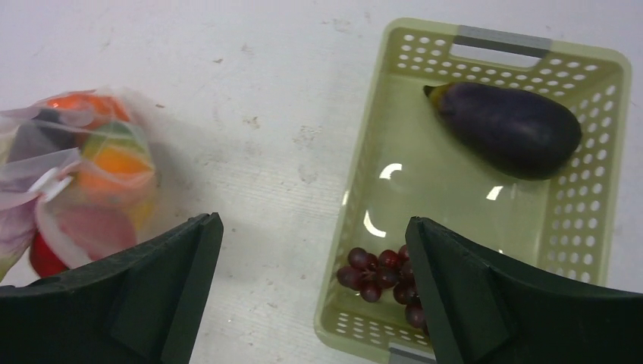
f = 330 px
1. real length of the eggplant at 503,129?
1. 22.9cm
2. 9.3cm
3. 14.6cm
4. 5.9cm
3
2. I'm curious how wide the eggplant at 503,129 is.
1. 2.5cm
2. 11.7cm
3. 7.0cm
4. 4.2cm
3
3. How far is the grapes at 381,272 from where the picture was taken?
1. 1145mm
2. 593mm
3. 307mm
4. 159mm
3
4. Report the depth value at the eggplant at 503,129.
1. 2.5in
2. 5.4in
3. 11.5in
3
